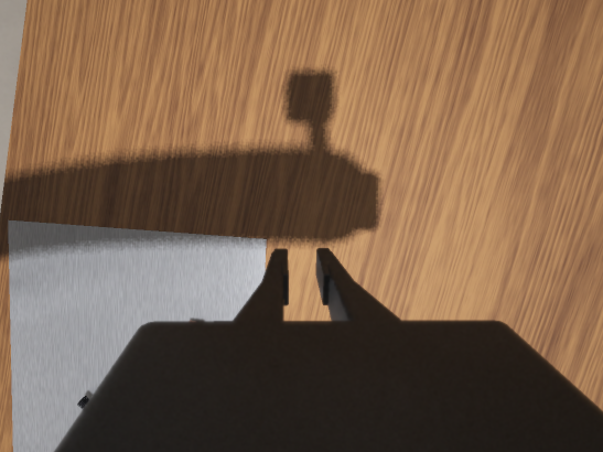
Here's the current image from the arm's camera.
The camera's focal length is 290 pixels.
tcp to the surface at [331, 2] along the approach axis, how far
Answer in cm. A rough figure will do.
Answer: about 15 centimeters
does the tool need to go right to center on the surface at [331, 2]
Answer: yes
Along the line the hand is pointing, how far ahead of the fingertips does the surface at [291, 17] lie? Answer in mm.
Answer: about 152 millimeters
